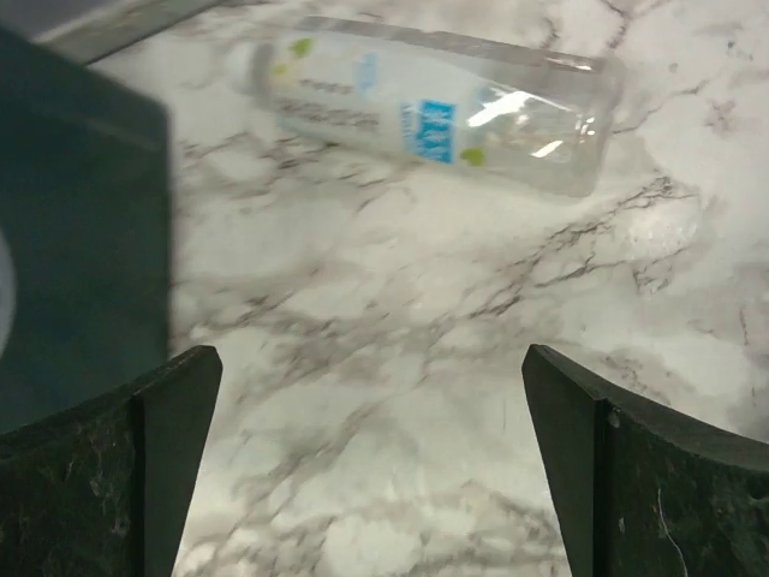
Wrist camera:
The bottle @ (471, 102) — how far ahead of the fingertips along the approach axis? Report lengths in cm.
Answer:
13.1 centimeters along the approach axis.
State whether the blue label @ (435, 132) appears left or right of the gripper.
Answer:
Looks like right.
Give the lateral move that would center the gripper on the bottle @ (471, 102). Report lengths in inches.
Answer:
Roughly 1.7 inches right for the bottle @ (471, 102).
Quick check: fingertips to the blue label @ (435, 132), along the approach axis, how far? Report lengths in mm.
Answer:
Something like 132 millimeters.
